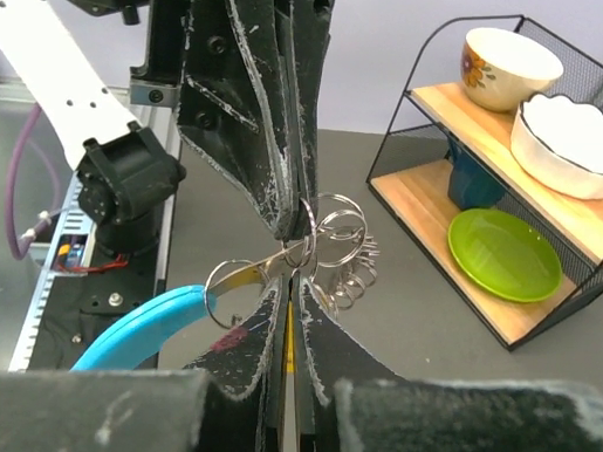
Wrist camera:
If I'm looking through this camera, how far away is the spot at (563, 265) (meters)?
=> 0.610 meters, roughly.
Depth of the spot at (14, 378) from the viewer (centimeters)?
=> It's about 3.4 centimeters away.
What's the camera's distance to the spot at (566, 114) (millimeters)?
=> Depth: 494 millimeters.
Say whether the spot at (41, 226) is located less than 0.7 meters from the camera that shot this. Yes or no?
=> Yes
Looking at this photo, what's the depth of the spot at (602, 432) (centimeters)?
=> 3.2 centimeters, roughly.
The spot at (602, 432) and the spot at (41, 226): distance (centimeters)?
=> 58.5 centimeters
